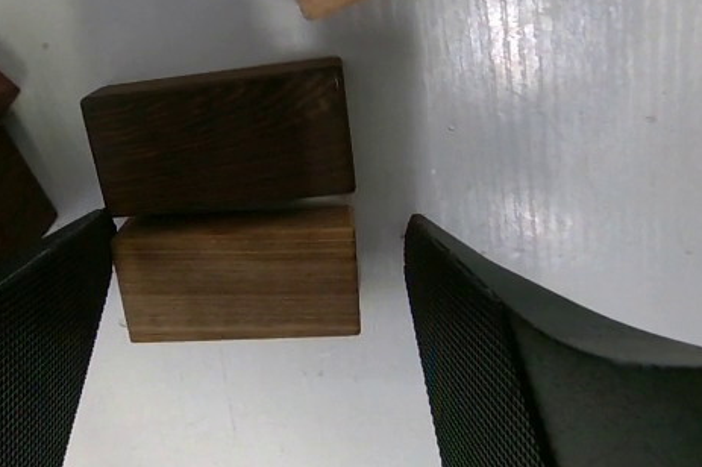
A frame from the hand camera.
To slide the dark brown block @ x=226, y=140 toward the centre of the photo, which side of it should I push, left or right?
[1] right [2] left

2

Suppose the image were accidentally flipped left-to-right. On which side of centre would the dark brown block @ x=226, y=140 then be, right or left?
[1] right [2] left

1

